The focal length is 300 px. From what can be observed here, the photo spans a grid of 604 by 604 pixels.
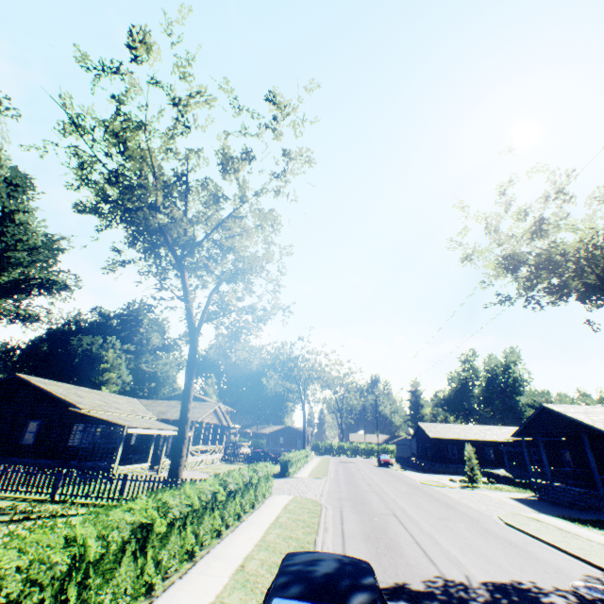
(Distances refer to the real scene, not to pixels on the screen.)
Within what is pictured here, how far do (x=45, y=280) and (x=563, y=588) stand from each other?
57775 mm

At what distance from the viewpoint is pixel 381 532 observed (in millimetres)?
12141

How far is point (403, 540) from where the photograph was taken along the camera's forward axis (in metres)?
11.3

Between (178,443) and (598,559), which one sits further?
(178,443)

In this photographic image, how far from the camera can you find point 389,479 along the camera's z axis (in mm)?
30078

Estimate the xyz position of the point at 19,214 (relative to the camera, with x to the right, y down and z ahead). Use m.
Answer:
(-36.38, -11.24, 38.88)

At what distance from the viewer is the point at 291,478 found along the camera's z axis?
27.4m

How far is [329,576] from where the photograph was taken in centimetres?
400

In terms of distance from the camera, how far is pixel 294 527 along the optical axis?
11891 mm

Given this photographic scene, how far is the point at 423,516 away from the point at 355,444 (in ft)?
208

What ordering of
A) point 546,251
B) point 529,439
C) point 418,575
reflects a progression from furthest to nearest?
point 529,439 → point 546,251 → point 418,575

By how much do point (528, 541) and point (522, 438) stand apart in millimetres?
18773

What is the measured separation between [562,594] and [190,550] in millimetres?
9837

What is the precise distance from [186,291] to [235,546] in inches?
520

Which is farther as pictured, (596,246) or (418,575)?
(596,246)

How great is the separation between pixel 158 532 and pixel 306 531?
6.84 meters

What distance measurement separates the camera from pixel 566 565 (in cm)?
969

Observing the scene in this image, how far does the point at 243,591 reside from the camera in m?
6.76

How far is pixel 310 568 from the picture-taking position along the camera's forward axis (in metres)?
4.19

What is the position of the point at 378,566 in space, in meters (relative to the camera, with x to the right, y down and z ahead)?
(2.24, 7.71, 8.80)

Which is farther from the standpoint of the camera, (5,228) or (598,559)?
(5,228)

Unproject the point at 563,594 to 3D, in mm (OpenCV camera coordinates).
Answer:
(6677, 7447, 7699)

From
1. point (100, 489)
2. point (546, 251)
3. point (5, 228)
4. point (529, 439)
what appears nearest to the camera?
point (100, 489)
